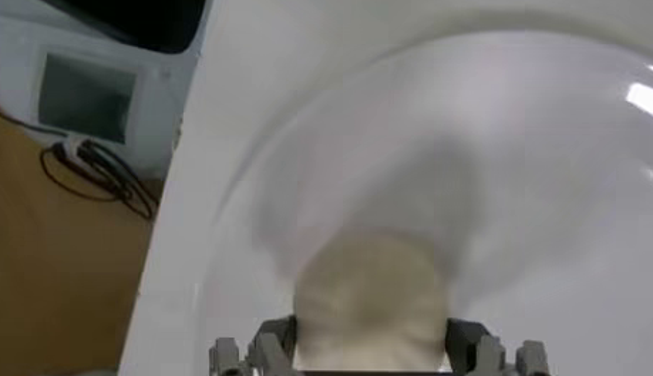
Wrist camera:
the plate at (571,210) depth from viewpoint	9 inches
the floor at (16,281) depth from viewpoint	42 inches
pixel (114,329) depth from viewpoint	41 inches
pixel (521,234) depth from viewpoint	10 inches
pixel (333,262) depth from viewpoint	9 inches
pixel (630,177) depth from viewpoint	9 inches
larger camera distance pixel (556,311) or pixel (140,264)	pixel (140,264)
